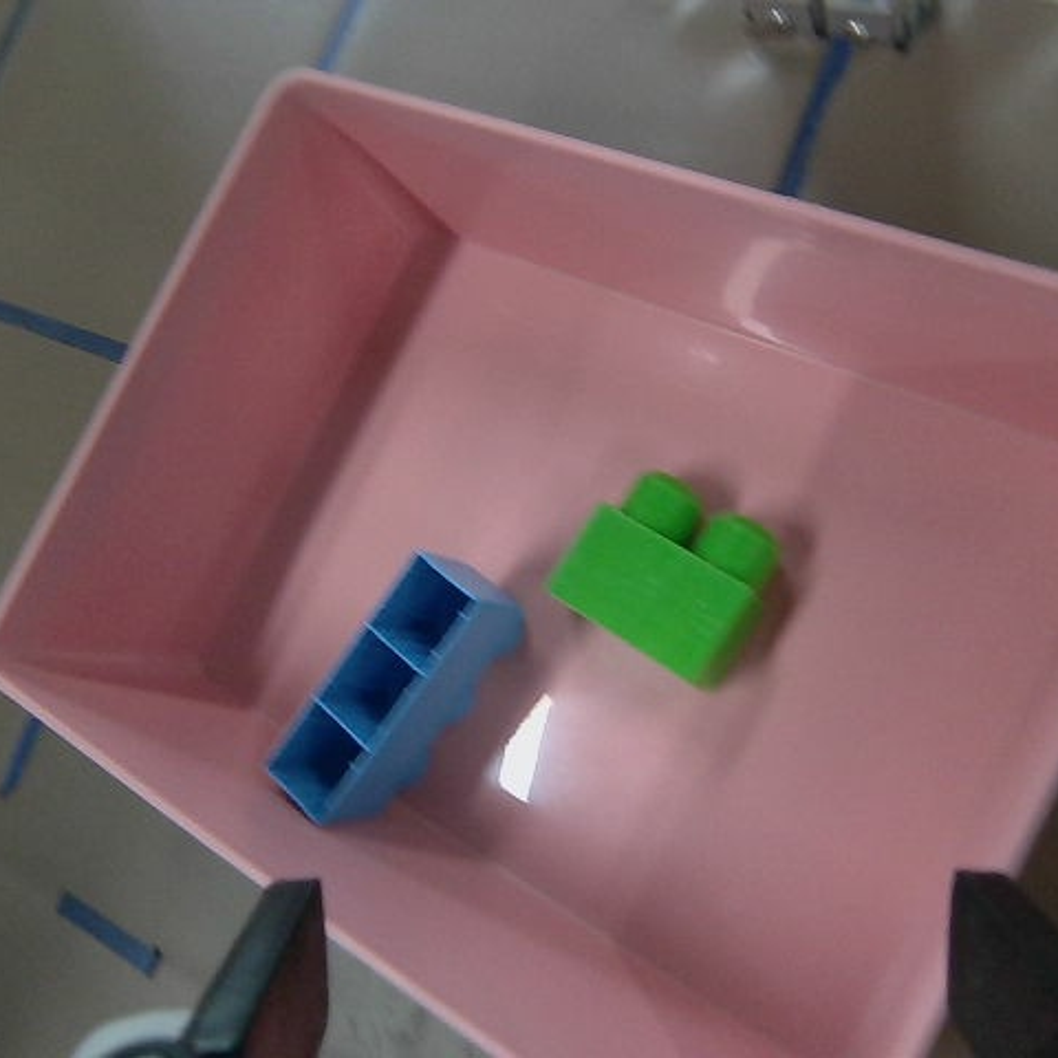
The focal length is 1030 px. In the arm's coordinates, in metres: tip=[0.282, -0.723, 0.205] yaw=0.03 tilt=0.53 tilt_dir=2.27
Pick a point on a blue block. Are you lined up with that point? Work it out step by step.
Blue block: at (406, 682)
Where the gripper would land: (809, 864)
Offset right in the image ≈ -0.136 m
Offset up in the image ≈ 0.067 m
Image right, in the arm's axes = (cos(yaw), sin(yaw)) = (cos(0.03), sin(0.03)) = (1.000, 0.030)
Image up, in the arm's axes = (-sin(yaw), cos(yaw)) = (-0.030, 1.000)
Move = offset right * image right + offset up * image up = -0.136 * (1.000, 0.030) + 0.067 * (-0.030, 1.000) = (-0.138, 0.063) m
Goal = tip + move = (0.282, -0.723) + (-0.138, 0.063) = (0.144, -0.660) m
Distance to move = sqrt((-0.138)^2 + 0.063^2) = 0.152 m
Lined up (within 0.02 m)? 0.152 >= 0.02, so no
